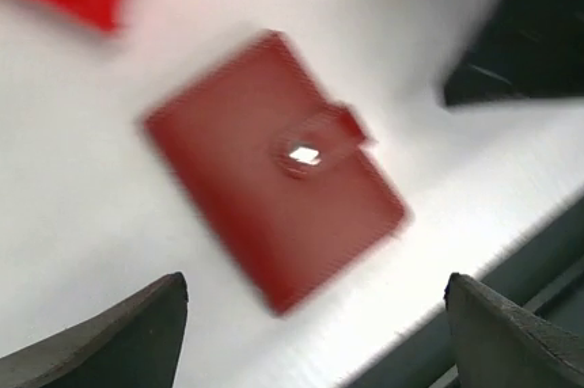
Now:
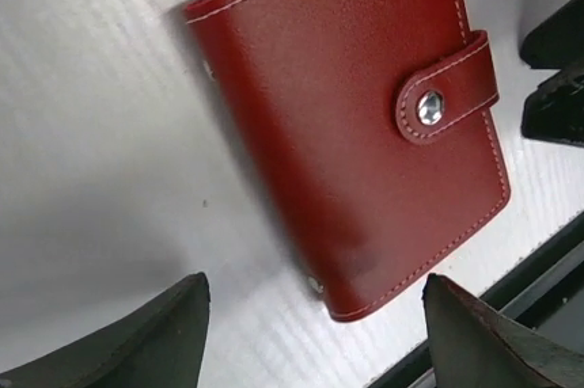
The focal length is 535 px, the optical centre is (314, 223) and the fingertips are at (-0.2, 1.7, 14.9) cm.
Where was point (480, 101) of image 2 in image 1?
[350, 146]
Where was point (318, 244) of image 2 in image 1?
[250, 258]
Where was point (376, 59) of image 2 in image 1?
[258, 128]
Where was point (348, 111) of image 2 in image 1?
[245, 163]
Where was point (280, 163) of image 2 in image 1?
[208, 202]
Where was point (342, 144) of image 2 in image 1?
[245, 184]
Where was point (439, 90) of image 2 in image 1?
[307, 140]
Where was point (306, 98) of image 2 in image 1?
[218, 158]
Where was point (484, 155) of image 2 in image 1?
[367, 182]
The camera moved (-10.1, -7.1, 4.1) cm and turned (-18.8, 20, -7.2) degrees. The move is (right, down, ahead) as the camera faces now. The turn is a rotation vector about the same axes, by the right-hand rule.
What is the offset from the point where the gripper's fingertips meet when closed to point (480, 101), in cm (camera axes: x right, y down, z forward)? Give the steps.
Same point in image 1: (350, 146)
Lens distortion: small
With the camera's turn undone = (350, 146) rotated by (18.8, -20, 7.2) degrees = (175, -65)
Disparity in x = 175 − 480 = -305 px
Pixels from centre = 175 − 314 = -139 px
Depth = (focal length × move right − pixels from centre × move ahead) ÷ disparity = (535 × (-10.1) − (-139) × 4.1) ÷ (-305) = (-5403.5 − (-569.9)) ÷ (-305) = -4833.6 ÷ (-305) = 15.8 cm
Right of the camera = (x − centre x) × depth ÷ focal length = (480 − 314) × 15.8 ÷ 535 = 4.9 cm
Down from the camera = (y − centre y) × depth ÷ focal length = (101 − 223) × 15.8 ÷ 535 = -3.6 cm
From the fingertips = (right, down, depth) − fingertips = (4.9, -3.6, 15.8) − (-0.2, 1.7, 14.9) = (5.1, -5.3, 0.9) cm
Between the fingers? no
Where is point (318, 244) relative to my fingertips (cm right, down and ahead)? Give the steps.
Same point in image 1: (250, 258)
Lens distortion: small
With the camera's turn undone = (250, 258) rotated by (18.8, -20, 7.2) degrees = (43, 48)
Disparity in x = 43 − 318 = -275 px
Pixels from centre = 43 − 314 = -271 px
Depth = (focal length × move right − pixels from centre × move ahead) ÷ disparity = (535 × (-10.1) − (-271) × 4.1) ÷ (-275) = (-5403.5 − (-1111.1)) ÷ (-275) = -4292.4 ÷ (-275) = 15.6 cm
Right of the camera = (x − centre x) × depth ÷ focal length = (318 − 314) × 15.6 ÷ 535 = 0.1 cm
Down from the camera = (y − centre y) × depth ÷ focal length = (244 − 223) × 15.6 ÷ 535 = 0.6 cm
From the fingertips = (right, down, depth) − fingertips = (0.1, 0.6, 15.6) − (-0.2, 1.7, 14.9) = (0.3, -1.1, 0.7) cm
Between the fingers? maybe
